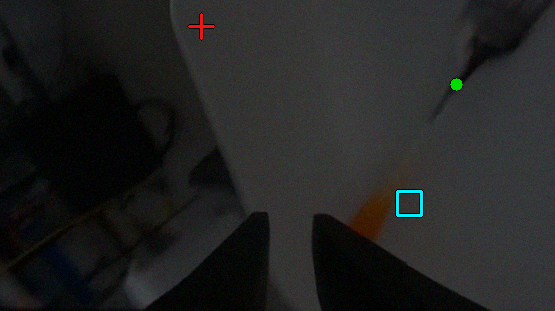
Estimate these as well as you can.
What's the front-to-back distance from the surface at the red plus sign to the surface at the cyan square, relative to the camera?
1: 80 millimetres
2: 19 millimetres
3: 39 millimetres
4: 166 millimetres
1
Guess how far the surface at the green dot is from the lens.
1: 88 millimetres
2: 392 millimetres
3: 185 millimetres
3
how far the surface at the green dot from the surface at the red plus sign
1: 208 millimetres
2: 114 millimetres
2
